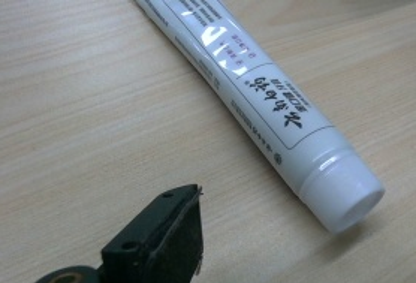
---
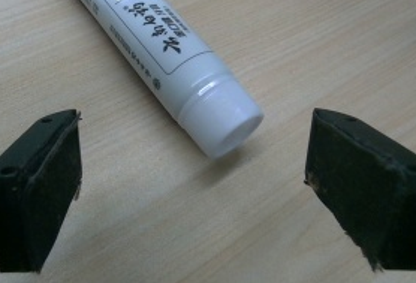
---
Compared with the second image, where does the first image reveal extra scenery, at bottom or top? top
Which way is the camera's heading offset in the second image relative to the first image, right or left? right
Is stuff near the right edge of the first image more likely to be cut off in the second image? no
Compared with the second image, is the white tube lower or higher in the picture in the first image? lower
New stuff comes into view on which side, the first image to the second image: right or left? right
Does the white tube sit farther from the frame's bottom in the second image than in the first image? yes
